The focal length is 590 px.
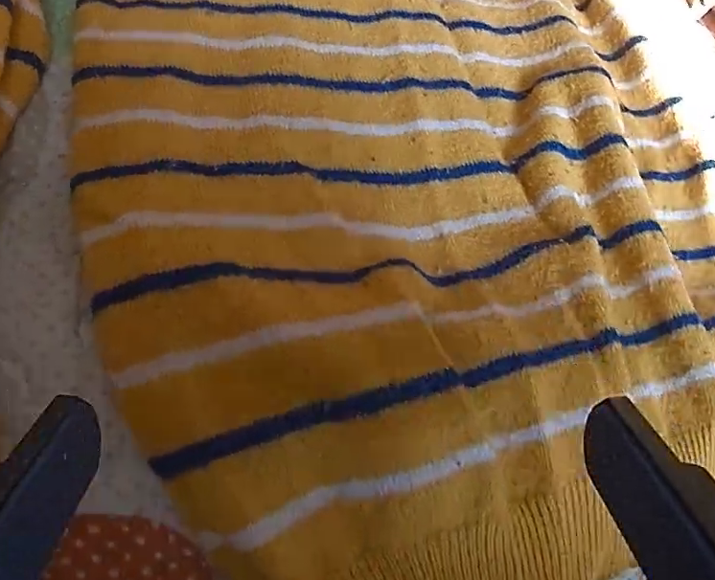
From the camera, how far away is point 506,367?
0.158 meters

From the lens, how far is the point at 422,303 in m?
0.162

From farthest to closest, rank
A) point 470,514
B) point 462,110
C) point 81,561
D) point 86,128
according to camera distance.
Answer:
point 462,110
point 86,128
point 470,514
point 81,561

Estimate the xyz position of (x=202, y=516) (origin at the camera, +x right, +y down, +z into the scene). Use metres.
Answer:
(-0.034, 0.051, 0.122)

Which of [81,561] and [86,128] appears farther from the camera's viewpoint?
[86,128]

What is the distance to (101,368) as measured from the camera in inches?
5.31

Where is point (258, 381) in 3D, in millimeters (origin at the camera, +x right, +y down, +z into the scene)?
(-23, 21, 135)

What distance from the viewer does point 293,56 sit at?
0.658 ft

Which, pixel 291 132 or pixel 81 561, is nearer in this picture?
pixel 81 561

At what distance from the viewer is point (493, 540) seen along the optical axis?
13.9 cm

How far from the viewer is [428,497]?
134 millimetres

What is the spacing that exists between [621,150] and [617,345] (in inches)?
3.43

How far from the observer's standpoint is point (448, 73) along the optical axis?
0.726ft

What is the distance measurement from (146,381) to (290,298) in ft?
0.138

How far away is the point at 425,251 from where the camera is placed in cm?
17.9

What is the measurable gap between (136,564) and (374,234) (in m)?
0.113

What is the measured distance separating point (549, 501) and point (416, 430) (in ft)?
0.150
